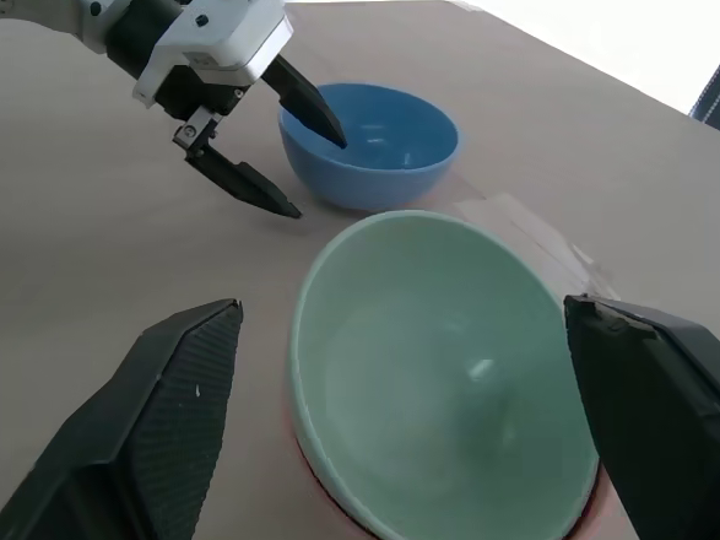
[INFO] depth reading for the spot at (x=368, y=371): 0.204 m
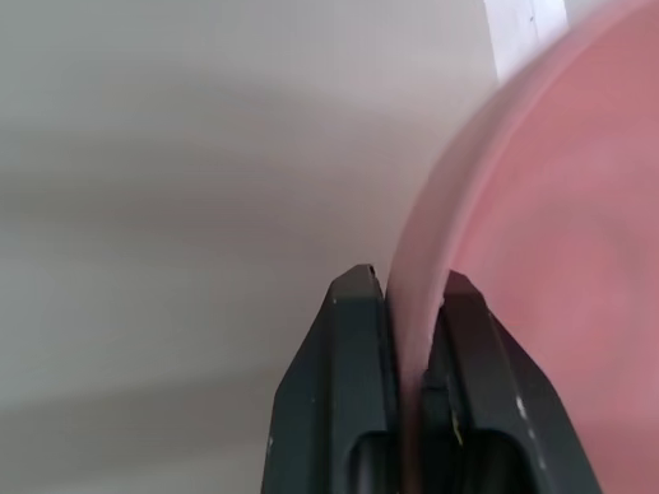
[INFO] depth reading for the spot at (x=315, y=367): 0.067 m
